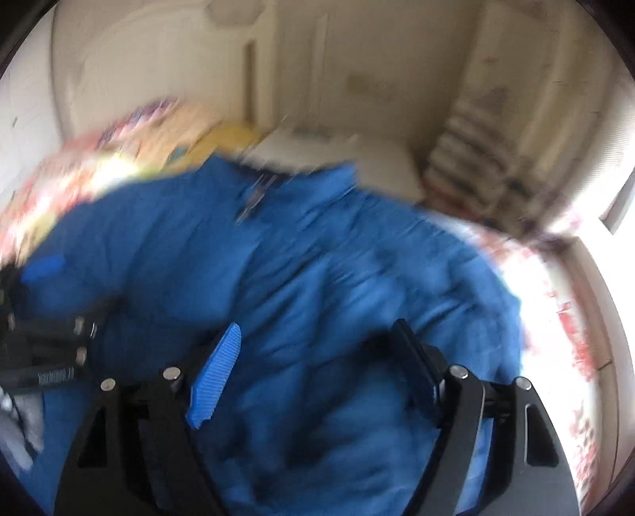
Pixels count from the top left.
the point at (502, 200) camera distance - 0.41 m.
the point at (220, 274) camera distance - 0.17 m.
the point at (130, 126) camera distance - 0.59 m.
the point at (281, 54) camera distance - 0.67 m.
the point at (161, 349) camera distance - 0.13 m.
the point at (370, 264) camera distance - 0.19 m.
